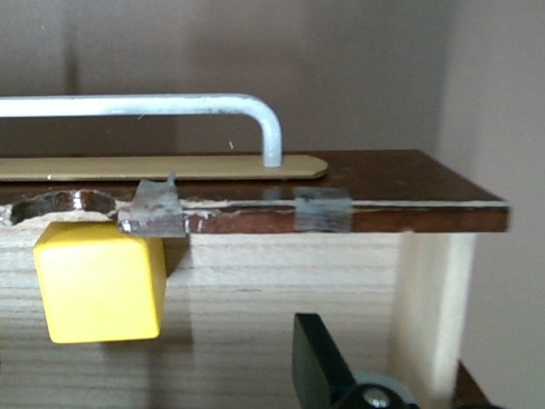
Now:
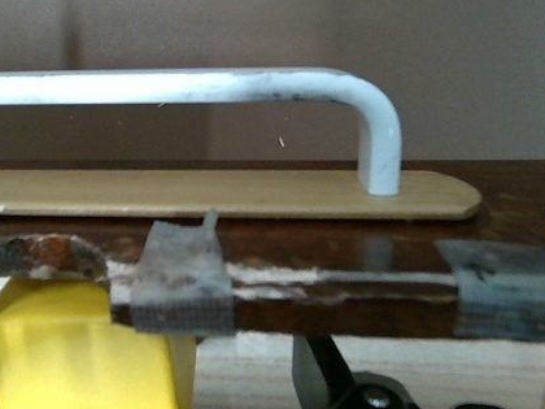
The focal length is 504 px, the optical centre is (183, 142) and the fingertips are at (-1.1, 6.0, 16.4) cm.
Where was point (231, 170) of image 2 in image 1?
[186, 156]
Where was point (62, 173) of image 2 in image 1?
[81, 159]
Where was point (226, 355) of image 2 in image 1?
[186, 284]
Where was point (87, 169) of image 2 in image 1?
[96, 156]
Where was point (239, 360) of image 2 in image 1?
[195, 288]
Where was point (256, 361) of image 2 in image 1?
[206, 288]
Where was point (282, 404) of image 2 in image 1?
[225, 318]
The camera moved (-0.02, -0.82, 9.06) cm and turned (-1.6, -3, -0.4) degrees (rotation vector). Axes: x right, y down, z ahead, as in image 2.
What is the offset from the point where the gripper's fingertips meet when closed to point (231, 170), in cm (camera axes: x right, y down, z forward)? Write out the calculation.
In image 1: (186, 156)
Lens distortion: small
With the camera's turn undone = (186, 156) rotated by (1.6, 3, 0.4) degrees = (212, 142)
Disparity in y = 142 - 170 = -28 px
Pixels from centre = 142 - 142 = 0 px
Depth = (focal length × move down - pixels from centre × move ahead) / disparity = (504 × (-0.82) - 0 × 9.06) / (-28) = (-413.28 - 0) / (-28) = -413.28 / (-28) = 14.8 cm
Right of the camera = (x - centre x) × depth / focal length = (231 - 183) × 14.8 / 504 = 1.4 cm
Down from the camera = (y - centre y) × depth / focal length = (170 - 142) × 14.8 / 504 = 0.8 cm
From the fingertips = (right, down, depth) - fingertips = (1.4, 0.8, 14.8) - (-1.1, 6.0, 16.4) = (2.5, -5.2, -1.6) cm
Between the fingers? no
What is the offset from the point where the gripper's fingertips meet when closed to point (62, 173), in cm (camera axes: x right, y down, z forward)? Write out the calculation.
In image 1: (81, 159)
Lens distortion: small
With the camera's turn undone = (81, 159) rotated by (1.6, 3, 0.4) degrees = (108, 144)
Disparity in x = 108 - 62 = 46 px
Pixels from centre = 108 - 183 = -75 px
Depth = (focal length × move right - pixels from centre × move ahead) / disparity = (504 × (-0.02) - (-75) × 9.06) / 46 = (-10.08 - (-679.5)) / 46 = 669.42 / 46 = 14.6 cm
Right of the camera = (x - centre x) × depth / focal length = (62 - 183) × 14.6 / 504 = -3.5 cm
Down from the camera = (y - centre y) × depth / focal length = (173 - 142) × 14.6 / 504 = 0.9 cm
From the fingertips = (right, down, depth) - fingertips = (-3.5, 0.9, 14.6) - (-1.1, 6.0, 16.4) = (-2.4, -5.1, -1.8) cm
Between the fingers? no
